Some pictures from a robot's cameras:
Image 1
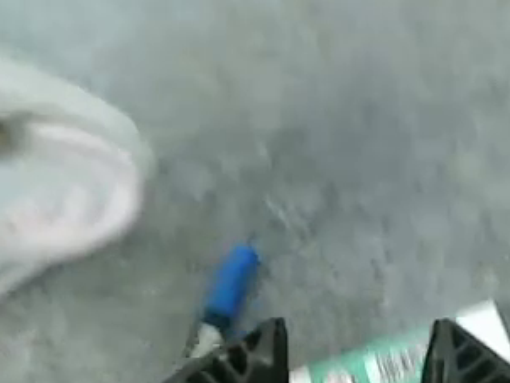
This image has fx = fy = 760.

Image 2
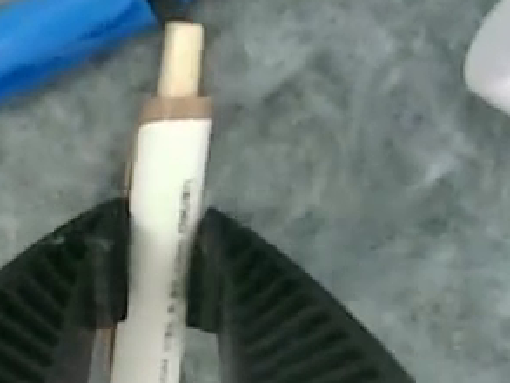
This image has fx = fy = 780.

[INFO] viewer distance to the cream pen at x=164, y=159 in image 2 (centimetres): 11.9
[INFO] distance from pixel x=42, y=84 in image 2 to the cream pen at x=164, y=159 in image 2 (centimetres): 2.1
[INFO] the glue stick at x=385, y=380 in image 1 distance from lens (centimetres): 21.8
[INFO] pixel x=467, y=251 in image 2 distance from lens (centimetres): 12.9
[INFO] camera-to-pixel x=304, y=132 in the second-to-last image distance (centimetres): 28.2
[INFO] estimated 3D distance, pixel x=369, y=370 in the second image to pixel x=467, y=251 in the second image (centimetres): 3.7
